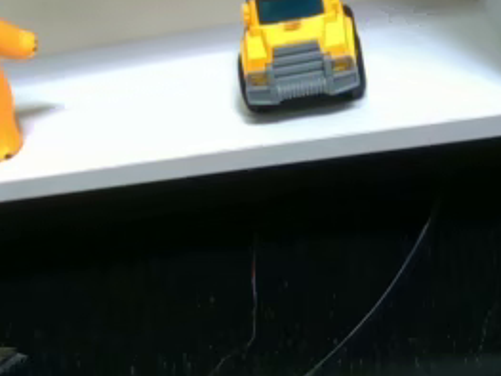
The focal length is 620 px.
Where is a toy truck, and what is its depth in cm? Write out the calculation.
Location: (301, 56)
Opposite edges: (244, 28), (352, 15)
Apparent span = sqrt((352 - 244)^2 + (28 - 15)^2) = 109 px
True span ≈ 5.5 cm
Depth = focal length * true span / apparent span = 620 * 5.5 / 109 = 31.3 cm
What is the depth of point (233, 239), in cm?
39.9
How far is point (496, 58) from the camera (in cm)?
33.2
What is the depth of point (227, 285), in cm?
36.3
